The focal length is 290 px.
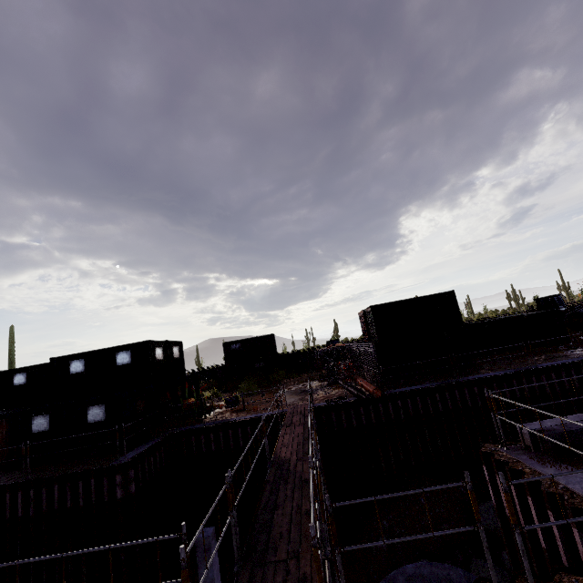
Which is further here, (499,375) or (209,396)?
(209,396)

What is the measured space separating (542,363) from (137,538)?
2143cm

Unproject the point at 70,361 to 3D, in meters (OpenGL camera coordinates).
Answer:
(-13.26, -4.18, -17.50)

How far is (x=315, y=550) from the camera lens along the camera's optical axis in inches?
124

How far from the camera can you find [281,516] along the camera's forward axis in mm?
5953

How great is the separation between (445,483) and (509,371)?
6.76m

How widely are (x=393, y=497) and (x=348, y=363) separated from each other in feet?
31.0

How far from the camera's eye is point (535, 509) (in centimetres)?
569

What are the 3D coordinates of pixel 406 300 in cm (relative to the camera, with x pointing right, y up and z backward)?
(837, -63, -2117)

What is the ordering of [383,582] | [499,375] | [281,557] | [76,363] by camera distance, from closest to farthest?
[281,557]
[383,582]
[499,375]
[76,363]

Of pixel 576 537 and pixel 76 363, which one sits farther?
pixel 76 363

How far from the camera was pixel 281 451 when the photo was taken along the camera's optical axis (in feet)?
32.0

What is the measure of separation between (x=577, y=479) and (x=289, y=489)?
576 cm

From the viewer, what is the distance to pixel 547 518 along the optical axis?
5547 mm

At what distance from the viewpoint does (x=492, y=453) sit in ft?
23.2

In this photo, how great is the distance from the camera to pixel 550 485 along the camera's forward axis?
5.47m

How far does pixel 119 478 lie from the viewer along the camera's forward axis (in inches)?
454

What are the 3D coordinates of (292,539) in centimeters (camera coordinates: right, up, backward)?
(2, -439, -516)

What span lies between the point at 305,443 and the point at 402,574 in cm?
435

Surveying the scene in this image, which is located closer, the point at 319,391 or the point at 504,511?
the point at 504,511

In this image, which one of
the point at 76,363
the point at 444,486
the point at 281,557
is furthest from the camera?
the point at 76,363

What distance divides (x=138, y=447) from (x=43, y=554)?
14.7 ft

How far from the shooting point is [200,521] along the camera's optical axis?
48.4ft
